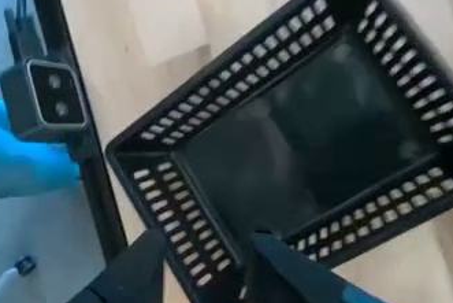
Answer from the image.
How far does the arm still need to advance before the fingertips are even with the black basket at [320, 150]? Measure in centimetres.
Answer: 14.6 centimeters
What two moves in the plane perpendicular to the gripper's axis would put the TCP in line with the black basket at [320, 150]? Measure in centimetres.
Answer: right 8.0 centimeters / down 2.2 centimeters
